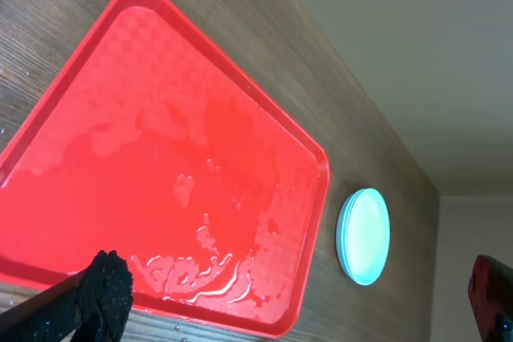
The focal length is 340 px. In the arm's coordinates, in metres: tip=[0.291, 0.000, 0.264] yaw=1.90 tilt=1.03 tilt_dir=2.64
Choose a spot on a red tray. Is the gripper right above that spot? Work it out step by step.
Red tray: at (159, 167)
Spot straight below the gripper: (25, 229)
Gap right in the image ≈ 0.111 m
Gap up in the image ≈ 0.061 m
Image right, in the arm's axes = (cos(yaw), sin(yaw)) = (cos(1.90), sin(1.90)) = (-0.323, 0.946)
Image up, in the arm's axes = (-sin(yaw), cos(yaw)) = (-0.946, -0.323)
Move = gap right × image right + gap up × image up = 0.111 × (-0.323, 0.946) + 0.061 × (-0.946, -0.323) = (-0.094, 0.085) m
Target = tip + move = (0.291, 0.000) + (-0.094, 0.085) = (0.197, 0.085) m
Distance to move = √((-0.094)² + 0.085²) = 0.127 m
Lined up (within 0.02 m)? 0.127 ≥ 0.02, so no
